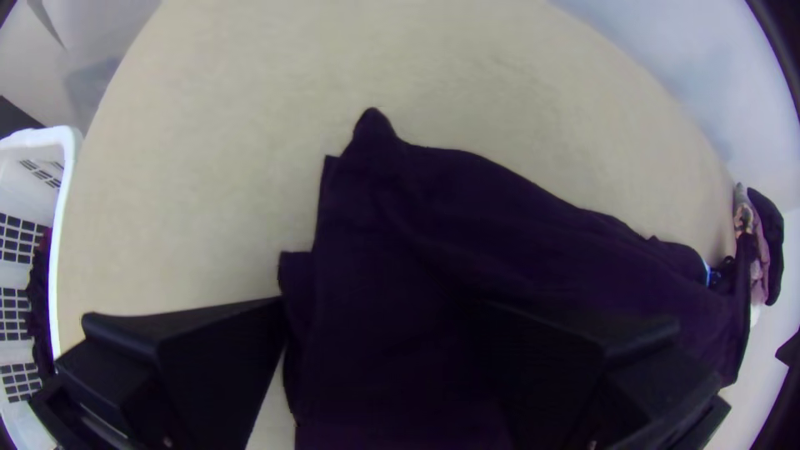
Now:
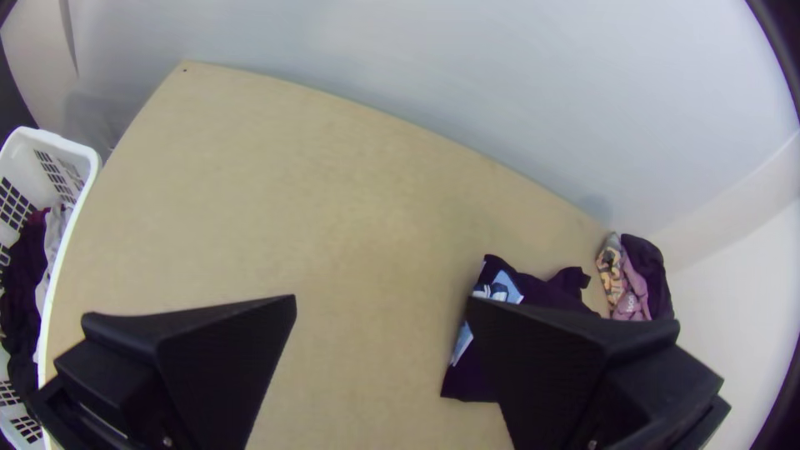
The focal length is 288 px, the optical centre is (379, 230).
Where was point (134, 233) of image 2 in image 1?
[156, 283]
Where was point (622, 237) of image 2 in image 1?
[749, 192]
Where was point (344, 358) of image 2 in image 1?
hidden
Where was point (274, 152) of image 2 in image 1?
[447, 51]
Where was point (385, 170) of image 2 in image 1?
[607, 95]
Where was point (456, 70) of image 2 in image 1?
out of view
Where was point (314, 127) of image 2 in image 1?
[492, 13]
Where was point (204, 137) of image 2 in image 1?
[279, 34]
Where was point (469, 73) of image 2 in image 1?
out of view
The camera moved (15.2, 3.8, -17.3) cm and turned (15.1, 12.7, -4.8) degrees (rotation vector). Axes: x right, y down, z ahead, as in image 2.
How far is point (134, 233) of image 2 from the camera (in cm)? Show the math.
Same point in image 1: (156, 283)
Lens distortion: too large to triangulate
Estimated depth ≈ 24.9 cm
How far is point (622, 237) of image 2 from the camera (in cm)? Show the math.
Same point in image 1: (749, 192)
Lens distortion: too large to triangulate
Estimated depth ≈ 54.7 cm
